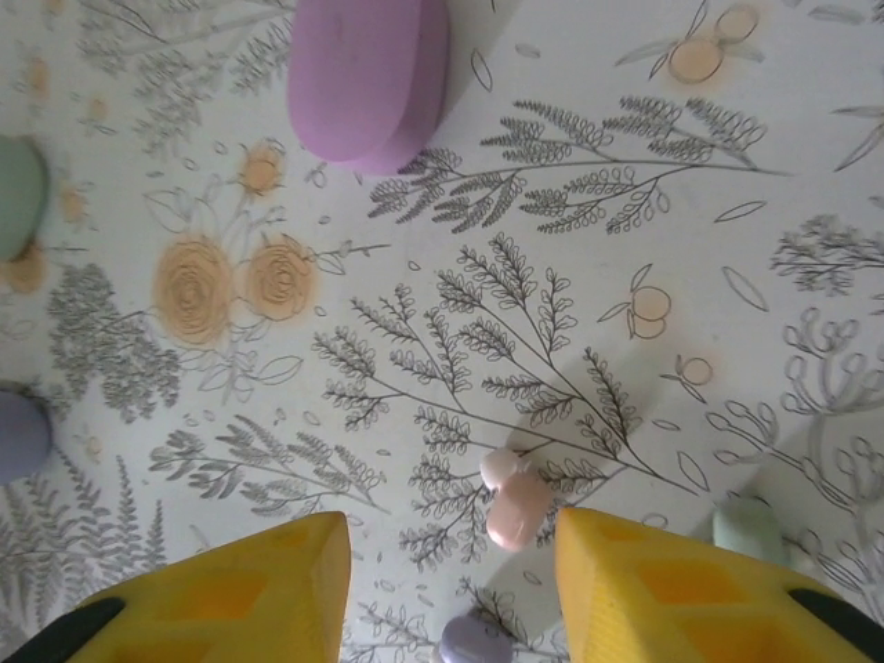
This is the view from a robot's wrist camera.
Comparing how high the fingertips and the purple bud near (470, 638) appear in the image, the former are higher.
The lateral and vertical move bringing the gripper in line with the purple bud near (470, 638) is 6 millimetres right and 75 millimetres down.
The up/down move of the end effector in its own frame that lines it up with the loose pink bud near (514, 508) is 31 millimetres down.
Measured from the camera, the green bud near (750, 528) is 121 millimetres away.
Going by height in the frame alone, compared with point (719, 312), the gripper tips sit lower.
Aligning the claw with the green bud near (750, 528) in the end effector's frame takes 68 millimetres right and 20 millimetres down.
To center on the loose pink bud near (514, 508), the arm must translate right.
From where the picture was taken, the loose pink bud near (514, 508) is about 142 millimetres away.
